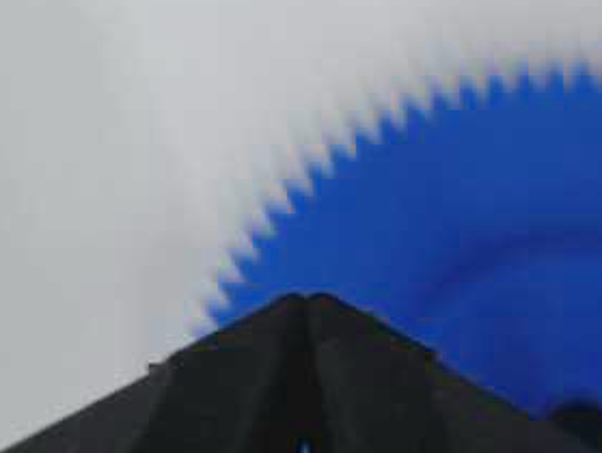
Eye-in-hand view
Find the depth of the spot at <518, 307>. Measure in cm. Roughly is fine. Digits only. 24
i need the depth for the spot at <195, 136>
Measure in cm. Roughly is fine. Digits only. 26
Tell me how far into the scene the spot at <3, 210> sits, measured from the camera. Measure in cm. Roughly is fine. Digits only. 27
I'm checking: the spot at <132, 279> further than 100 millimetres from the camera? yes
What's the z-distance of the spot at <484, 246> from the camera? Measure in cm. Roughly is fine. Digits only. 24
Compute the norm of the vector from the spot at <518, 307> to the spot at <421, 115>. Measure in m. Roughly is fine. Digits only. 0.04
